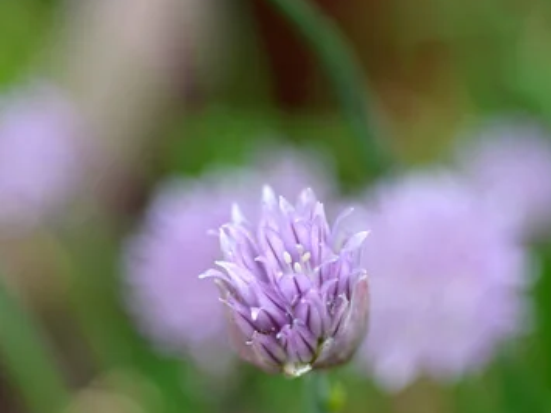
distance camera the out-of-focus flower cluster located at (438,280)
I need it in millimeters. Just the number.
313
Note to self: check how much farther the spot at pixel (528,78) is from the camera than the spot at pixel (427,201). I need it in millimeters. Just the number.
86
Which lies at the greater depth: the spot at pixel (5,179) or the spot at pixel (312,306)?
spot at pixel (5,179)
